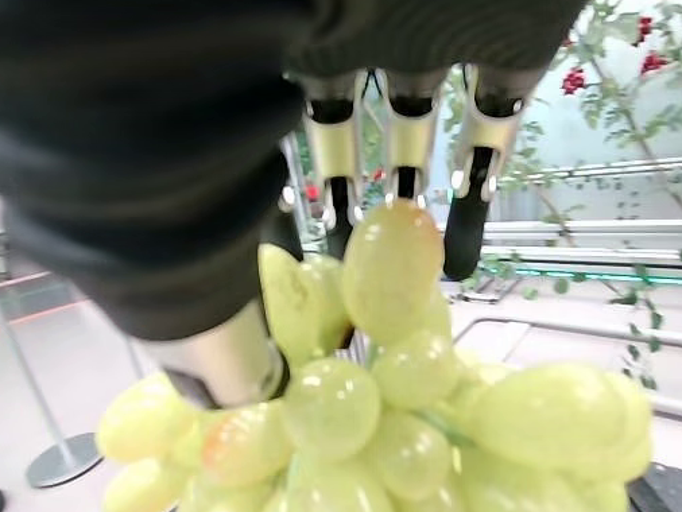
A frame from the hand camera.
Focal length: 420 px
Question: How much distance separates the camera from the spot at pixel (x=332, y=62)? Roughly is fine. Tell me briefly.
Answer: Maybe 7 centimetres.

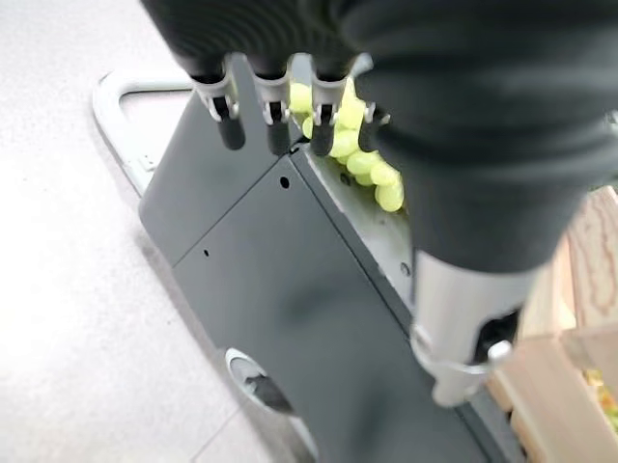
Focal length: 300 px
Question: How much distance separates the camera from the spot at pixel (x=195, y=78)? Roughly is fine. Tell me briefly.
Answer: Maybe 10 centimetres.

